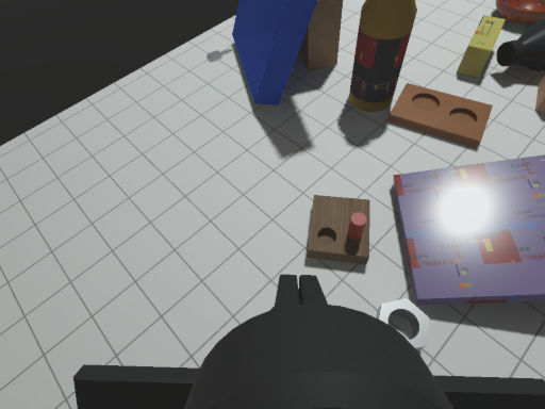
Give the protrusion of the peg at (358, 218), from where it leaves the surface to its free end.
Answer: 1 inch
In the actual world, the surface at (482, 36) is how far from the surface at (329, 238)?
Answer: 14 inches
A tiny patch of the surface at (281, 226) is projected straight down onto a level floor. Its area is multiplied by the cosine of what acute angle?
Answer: 0 degrees
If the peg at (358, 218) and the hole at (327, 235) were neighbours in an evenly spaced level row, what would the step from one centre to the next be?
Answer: 1 inch
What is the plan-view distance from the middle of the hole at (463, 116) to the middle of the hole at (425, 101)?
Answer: 2 inches
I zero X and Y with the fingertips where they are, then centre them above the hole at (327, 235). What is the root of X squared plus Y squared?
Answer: 4 inches
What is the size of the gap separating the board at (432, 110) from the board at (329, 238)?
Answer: 5 inches
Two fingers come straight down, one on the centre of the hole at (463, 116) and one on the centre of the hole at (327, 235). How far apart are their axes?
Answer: 9 inches
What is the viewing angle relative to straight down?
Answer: 33 degrees
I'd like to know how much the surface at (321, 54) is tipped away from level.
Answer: 90 degrees
